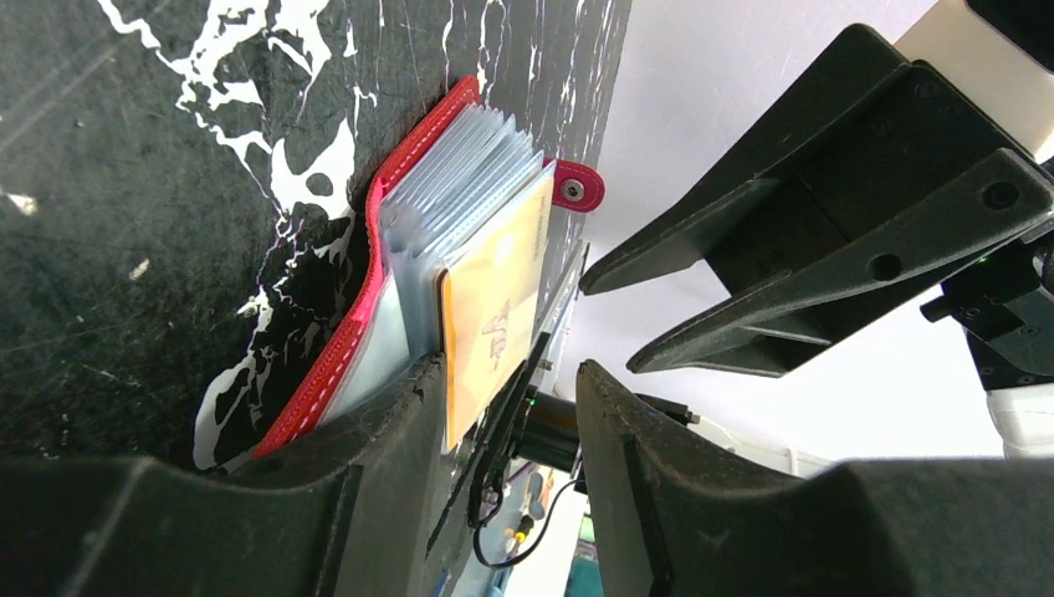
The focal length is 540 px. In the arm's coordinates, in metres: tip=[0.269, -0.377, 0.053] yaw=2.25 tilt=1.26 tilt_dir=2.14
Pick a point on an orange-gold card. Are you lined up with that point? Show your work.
Orange-gold card: pixel (489, 285)
Going straight down, the gripper lands at: (462, 354)
Error right in the picture ≈ 0.017 m
Error up in the picture ≈ 0.012 m
Picture right, in the arm's axes = (cos(yaw), sin(yaw)) = (cos(2.25), sin(2.25)) = (-0.628, 0.778)
Picture up, in the arm's axes = (-sin(yaw), cos(yaw)) = (-0.778, -0.628)
Move = error right · picture right + error up · picture up = 0.017 · (-0.628, 0.778) + 0.012 · (-0.778, -0.628) = (-0.020, 0.006) m
Target = tip + move = (0.269, -0.377) + (-0.020, 0.006) = (0.249, -0.371) m
Length of the move = √((-0.020)² + 0.006²) = 0.021 m
Lined up (within 0.02 m)? 0.021 ≥ 0.02, so no
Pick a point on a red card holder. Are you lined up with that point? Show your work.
Red card holder: pixel (301, 413)
Going straight down, the gripper lands at: (462, 354)
Error right in the picture ≈ -0.040 m
Error up in the picture ≈ 0.038 m, ignoring height (the point only appears below the landing spot because of the viewpoint)
Picture right, in the arm's axes = (cos(yaw), sin(yaw)) = (cos(2.25), sin(2.25)) = (-0.628, 0.778)
Picture up, in the arm's axes = (-sin(yaw), cos(yaw)) = (-0.778, -0.628)
Move = error right · picture right + error up · picture up = -0.040 · (-0.628, 0.778) + 0.038 · (-0.778, -0.628) = (-0.004, -0.055) m
Target = tip + move = (0.269, -0.377) + (-0.004, -0.055) = (0.265, -0.432) m
Length of the move = √((-0.004)² + (-0.055)²) = 0.055 m
Lined up (within 0.02 m)? 0.055 ≥ 0.02, so no
